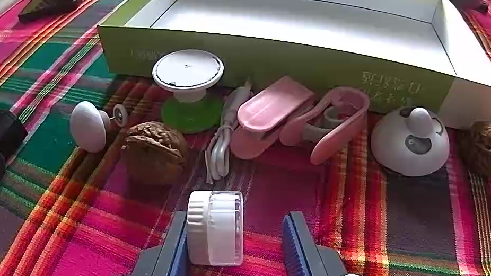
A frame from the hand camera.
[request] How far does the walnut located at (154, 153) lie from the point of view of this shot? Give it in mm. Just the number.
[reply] 130
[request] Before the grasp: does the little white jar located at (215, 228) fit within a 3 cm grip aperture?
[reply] yes
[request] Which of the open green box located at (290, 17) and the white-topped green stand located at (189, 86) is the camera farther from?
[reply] open green box
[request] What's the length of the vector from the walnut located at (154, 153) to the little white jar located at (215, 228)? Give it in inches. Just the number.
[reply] 1.7
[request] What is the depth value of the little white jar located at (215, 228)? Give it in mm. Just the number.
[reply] 104
